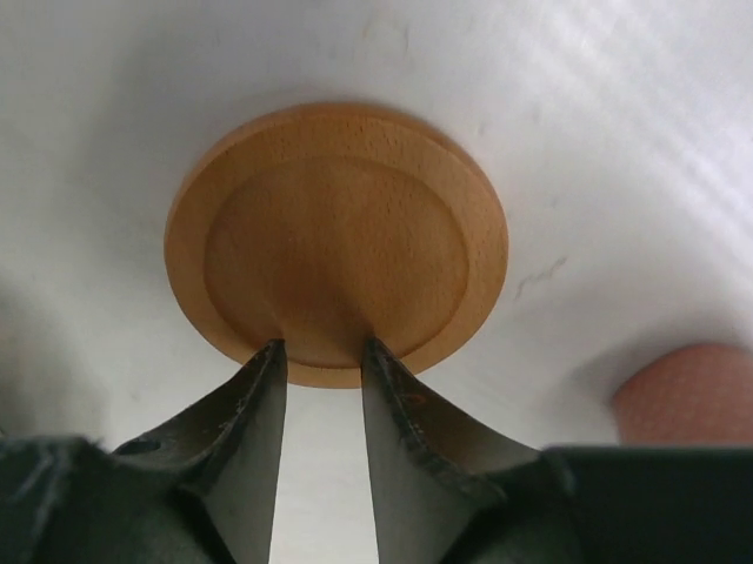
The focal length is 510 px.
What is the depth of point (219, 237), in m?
0.130
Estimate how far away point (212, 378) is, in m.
0.173
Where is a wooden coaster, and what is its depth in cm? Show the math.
Location: (335, 237)
Opposite edges: (165, 245), (506, 245)
Span in pixels = 506 - 165 = 341 px
True span ≈ 8.7 cm
Distance from the camera = focal length * true span / span in pixels = 510 * 8.7 / 341 = 13.0 cm
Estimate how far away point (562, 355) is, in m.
0.157
